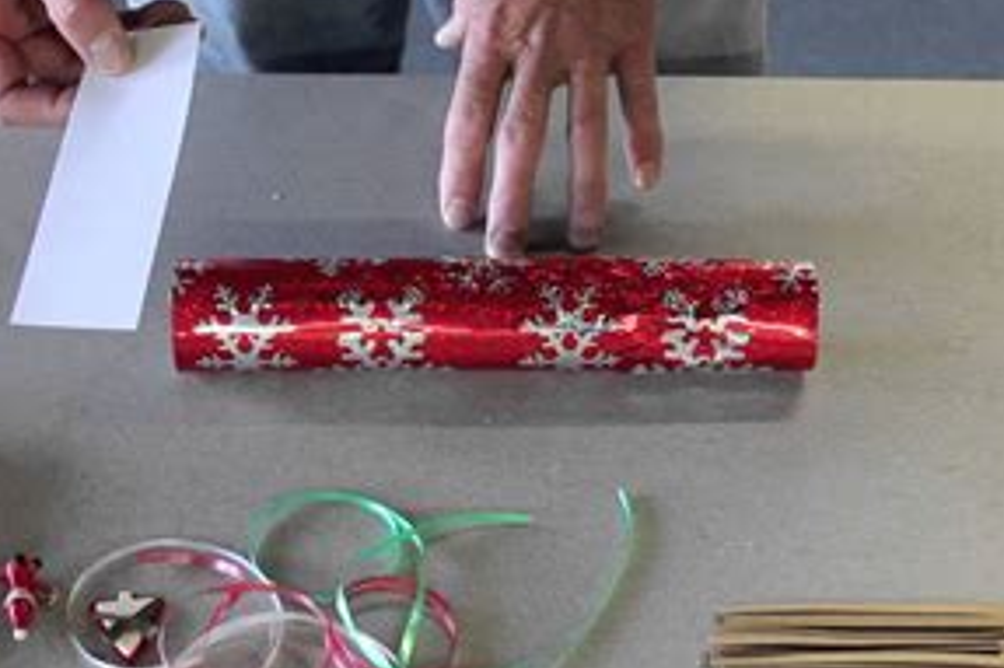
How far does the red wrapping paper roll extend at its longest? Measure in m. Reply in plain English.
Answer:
That's around 0.32 m.
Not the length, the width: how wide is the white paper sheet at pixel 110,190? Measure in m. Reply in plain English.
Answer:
The white paper sheet at pixel 110,190: about 0.06 m.
